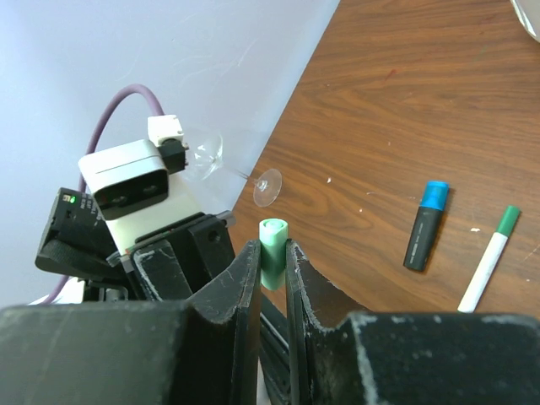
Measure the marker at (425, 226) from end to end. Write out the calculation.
True size ≈ 10.4 cm
Edges: (413, 269), (439, 182)
Size in pixels = √((439 − 413)² + (269 − 182)²) = 91 px
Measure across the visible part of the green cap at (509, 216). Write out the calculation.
True size ≈ 2.9 cm
Edges: (502, 234), (514, 207)
Size in pixels = √((514 − 502)² + (234 − 207)²) = 30 px
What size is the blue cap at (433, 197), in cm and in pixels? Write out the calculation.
True size ≈ 3.1 cm
Edges: (431, 207), (438, 181)
Size in pixels = √((438 − 431)² + (207 − 181)²) = 27 px
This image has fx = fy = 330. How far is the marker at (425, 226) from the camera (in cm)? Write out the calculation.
Depth = focal length × true size / size in pixels = 330 × 10.4 / 91 = 37.7 cm
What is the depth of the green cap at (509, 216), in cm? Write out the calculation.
Depth = focal length × true size / size in pixels = 330 × 2.9 / 30 = 31.9 cm
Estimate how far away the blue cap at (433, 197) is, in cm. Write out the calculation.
Depth = focal length × true size / size in pixels = 330 × 3.1 / 27 = 37.9 cm
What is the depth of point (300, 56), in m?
0.709
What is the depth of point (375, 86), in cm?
52.8
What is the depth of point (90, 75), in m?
0.539
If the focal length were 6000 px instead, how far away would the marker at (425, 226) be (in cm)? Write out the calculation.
Depth = focal length × true size / size in pixels = 6000 × 10.4 / 91 = 685.7 cm
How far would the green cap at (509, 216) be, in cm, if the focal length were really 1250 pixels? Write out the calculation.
Depth = focal length × true size / size in pixels = 1250 × 2.9 / 30 = 120.8 cm
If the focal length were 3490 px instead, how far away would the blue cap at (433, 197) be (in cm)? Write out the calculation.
Depth = focal length × true size / size in pixels = 3490 × 3.1 / 27 = 400.7 cm
